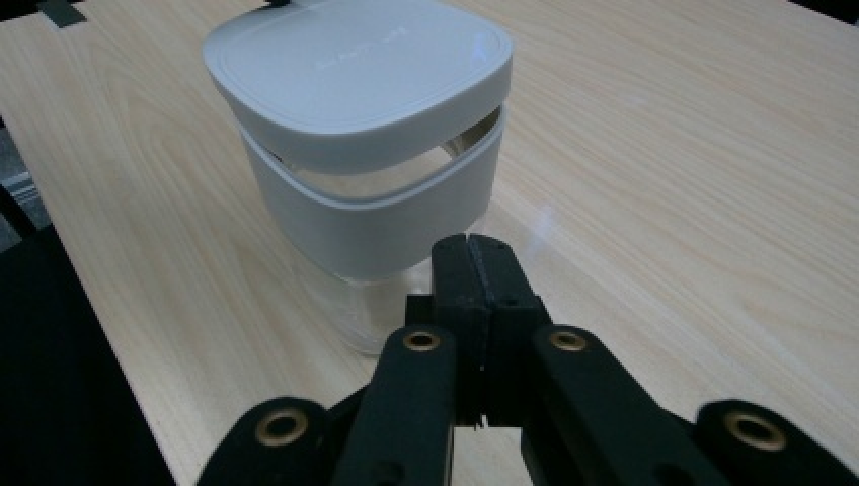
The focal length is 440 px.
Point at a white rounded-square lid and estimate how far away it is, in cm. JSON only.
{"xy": [355, 79], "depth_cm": 11.4}
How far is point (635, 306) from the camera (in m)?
0.211
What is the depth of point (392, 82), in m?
0.114
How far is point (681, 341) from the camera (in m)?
0.201
